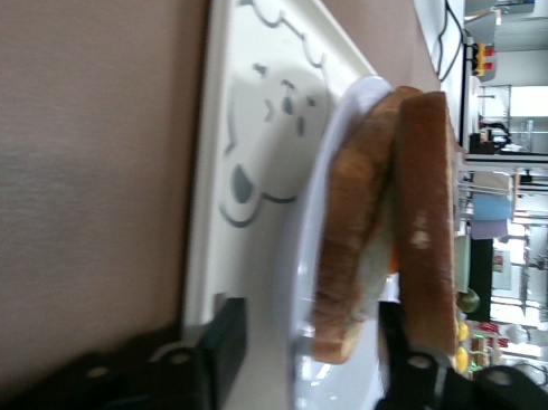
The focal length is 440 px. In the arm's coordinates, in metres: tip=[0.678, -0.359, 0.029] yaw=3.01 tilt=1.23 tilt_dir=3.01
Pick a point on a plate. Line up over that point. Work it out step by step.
Plate: pixel (334, 397)
Going straight down, the gripper lands at: (309, 337)
Error right in the image ~ 0.049 m
Error up in the image ~ -0.055 m
Image right, in the arm's axes = (cos(yaw), sin(yaw)) = (cos(3.01), sin(3.01)) = (-0.991, 0.131)
Image up, in the arm's axes = (-sin(yaw), cos(yaw)) = (-0.131, -0.991)
Move = error right * image right + error up * image up = 0.049 * (-0.991, 0.131) + (-0.055) * (-0.131, -0.991) = (-0.041, 0.061) m
Goal = tip + move = (0.678, -0.359) + (-0.041, 0.061) = (0.637, -0.298) m
Length of the move = sqrt((-0.041)**2 + 0.061**2) = 0.073 m
Lined up before the move (within 0.02 m)? 0.073 >= 0.02, so no
